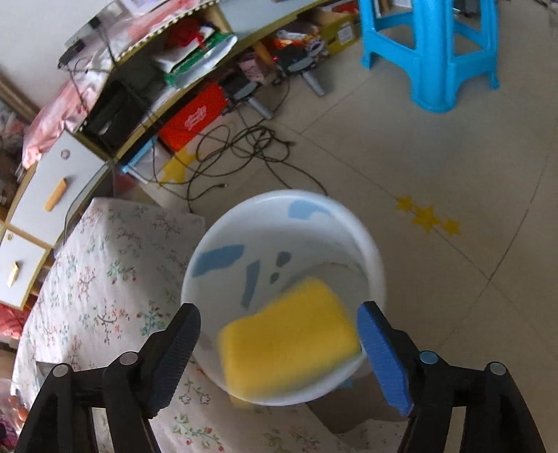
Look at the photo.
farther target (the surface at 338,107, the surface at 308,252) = the surface at 338,107
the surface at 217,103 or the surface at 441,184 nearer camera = the surface at 441,184
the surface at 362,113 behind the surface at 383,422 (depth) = 12.6 in
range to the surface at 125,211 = 12.6 in
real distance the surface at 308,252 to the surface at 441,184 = 14.6 in
